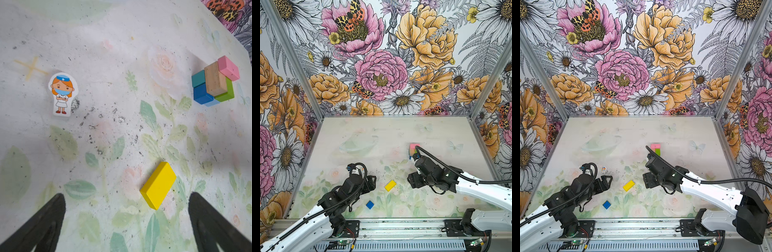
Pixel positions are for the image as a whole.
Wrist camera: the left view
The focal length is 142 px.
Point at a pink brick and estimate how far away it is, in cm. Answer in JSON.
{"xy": [228, 67], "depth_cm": 28.8}
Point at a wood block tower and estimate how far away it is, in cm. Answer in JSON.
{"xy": [214, 80], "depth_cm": 29.7}
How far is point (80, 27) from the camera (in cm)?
21.0
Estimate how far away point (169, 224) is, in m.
0.221
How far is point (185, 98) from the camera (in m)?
0.314
